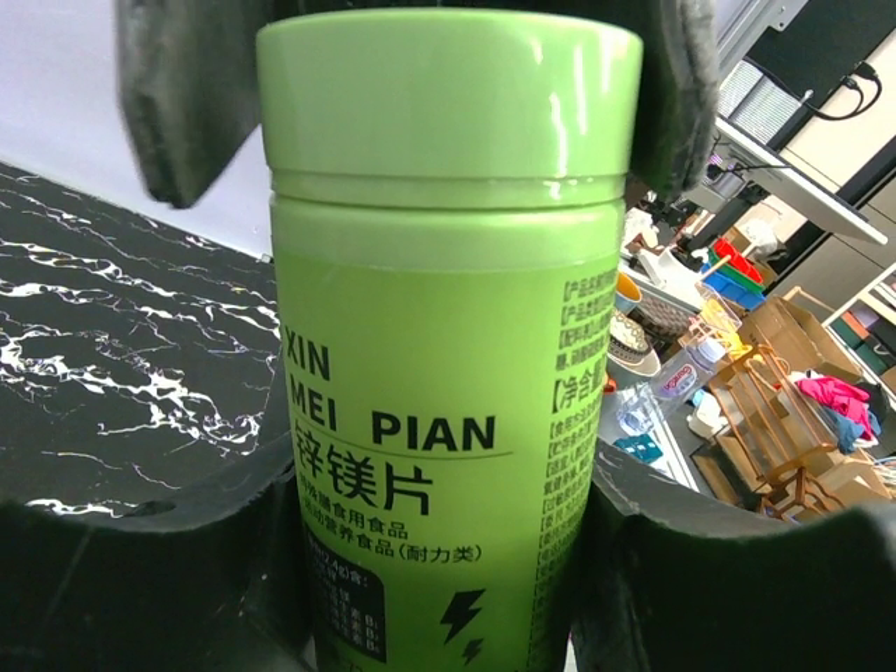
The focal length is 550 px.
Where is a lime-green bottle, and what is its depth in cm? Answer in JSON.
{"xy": [445, 146], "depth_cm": 6.3}
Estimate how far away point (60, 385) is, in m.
0.446
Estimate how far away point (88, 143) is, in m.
0.652
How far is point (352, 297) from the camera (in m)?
0.071
